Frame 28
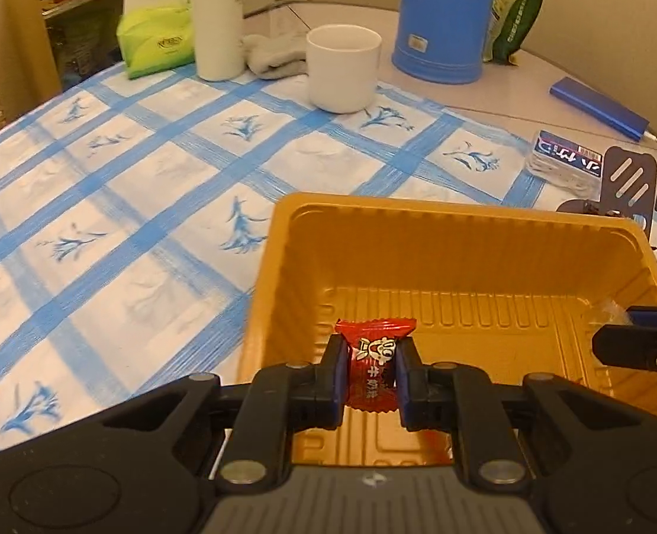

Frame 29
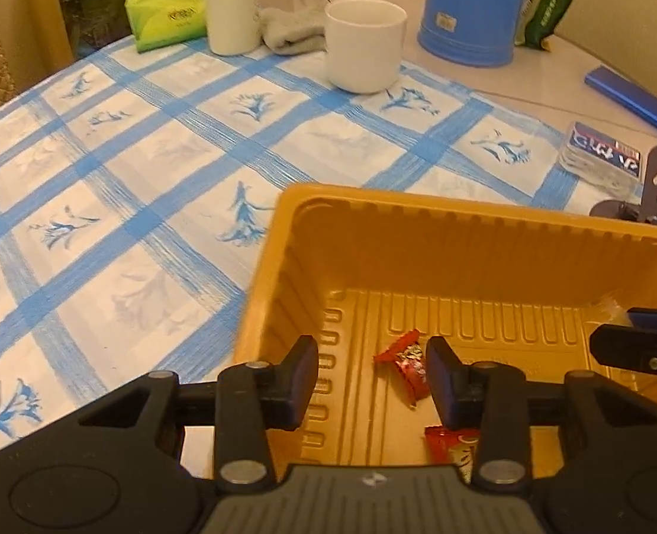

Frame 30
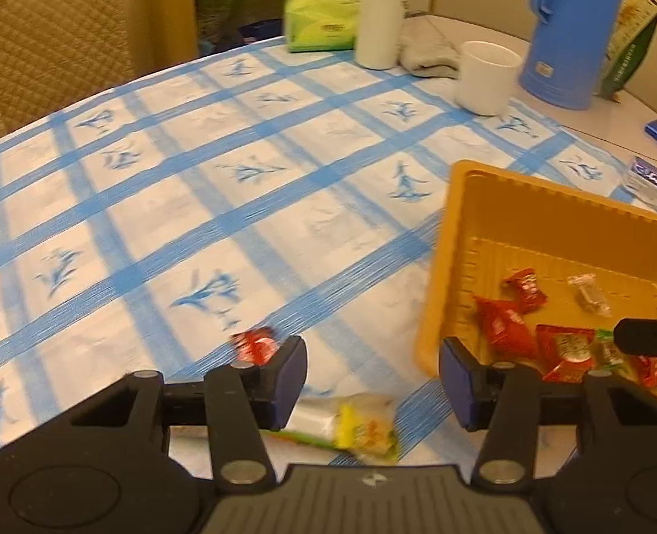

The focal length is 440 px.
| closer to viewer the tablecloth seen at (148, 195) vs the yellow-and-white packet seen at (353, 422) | The yellow-and-white packet. |
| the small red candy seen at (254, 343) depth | 0.304 meters. |
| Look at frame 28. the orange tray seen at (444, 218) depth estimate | 0.285 meters. |
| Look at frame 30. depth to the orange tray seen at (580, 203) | 0.346 meters. |
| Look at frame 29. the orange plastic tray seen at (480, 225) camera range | 0.247 meters. |
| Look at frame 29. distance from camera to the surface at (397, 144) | 0.386 meters. |
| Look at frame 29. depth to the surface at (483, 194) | 0.344 meters. |
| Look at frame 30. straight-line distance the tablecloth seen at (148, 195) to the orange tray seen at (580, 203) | 0.419 meters. |
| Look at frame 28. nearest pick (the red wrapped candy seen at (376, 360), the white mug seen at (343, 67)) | The red wrapped candy. |
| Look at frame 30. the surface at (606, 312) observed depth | 0.330 meters. |
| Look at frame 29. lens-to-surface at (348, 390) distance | 0.249 meters. |
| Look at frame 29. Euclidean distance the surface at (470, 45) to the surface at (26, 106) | 0.576 meters. |
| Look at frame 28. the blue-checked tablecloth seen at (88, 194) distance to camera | 0.392 meters. |
